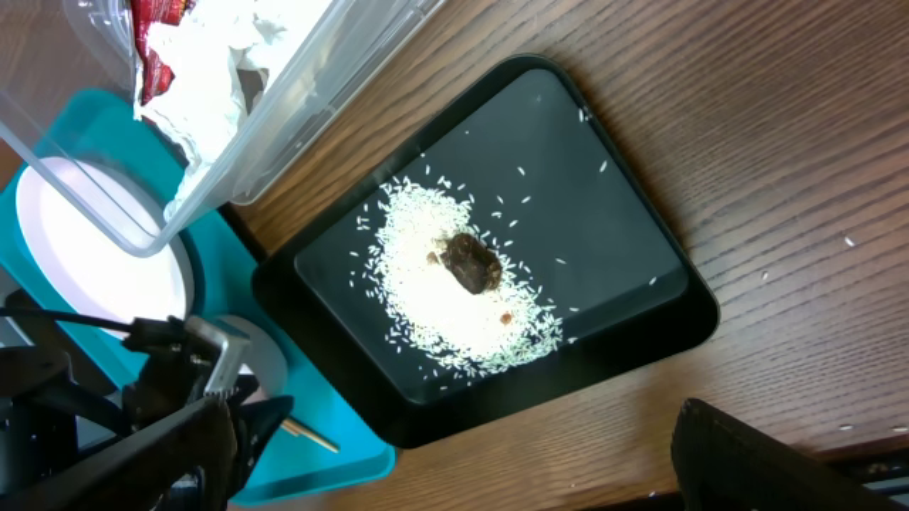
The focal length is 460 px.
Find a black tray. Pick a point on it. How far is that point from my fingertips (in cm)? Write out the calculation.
Where the fingertips would meet: pixel (449, 423), depth ≈ 9.5 cm
Black tray: pixel (519, 122), depth ≈ 26.9 cm
Ahead = object depth - fingertip depth = 26.9 - 9.5 = 17.4 cm
Right of the fingertips ≈ 4.0 cm
Down from the fingertips ≈ -11.1 cm
Straight-line distance = sqrt(ahead^2 + right^2 + down^2) = sqrt(17.4^2 + 4.0^2 + (-11.1)^2) = 21.0 cm
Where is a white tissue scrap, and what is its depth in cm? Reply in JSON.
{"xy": [235, 34], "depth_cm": 25.8}
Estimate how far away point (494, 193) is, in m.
0.292
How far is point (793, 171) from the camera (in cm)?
23.9
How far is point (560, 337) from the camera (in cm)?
32.4
